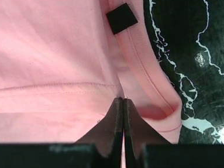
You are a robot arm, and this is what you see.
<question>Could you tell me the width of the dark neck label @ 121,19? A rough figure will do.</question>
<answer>about 2 centimetres</answer>
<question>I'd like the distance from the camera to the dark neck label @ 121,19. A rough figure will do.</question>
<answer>about 16 centimetres</answer>
